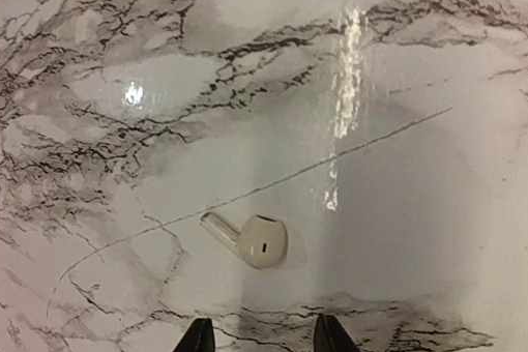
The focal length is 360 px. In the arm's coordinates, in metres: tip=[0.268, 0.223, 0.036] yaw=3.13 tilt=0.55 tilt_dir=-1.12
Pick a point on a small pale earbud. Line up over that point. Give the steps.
Small pale earbud: pixel (260, 243)
Spot straight below the gripper: (285, 299)
Offset right in the image ≈ -0.009 m
Offset up in the image ≈ 0.021 m
Image right, in the arm's axes = (cos(yaw), sin(yaw)) = (cos(3.13), sin(3.13)) = (-1.000, 0.012)
Image up, in the arm's axes = (-sin(yaw), cos(yaw)) = (-0.012, -1.000)
Move = offset right × image right + offset up × image up = -0.009 × (-1.000, 0.012) + 0.021 × (-0.012, -1.000) = (0.009, -0.021) m
Target = tip + move = (0.268, 0.223) + (0.009, -0.021) = (0.277, 0.202) m
Length of the move = √(0.009² + (-0.021)²) = 0.023 m
Already lined up (within 0.02 m)? 0.023 ≥ 0.02, so no
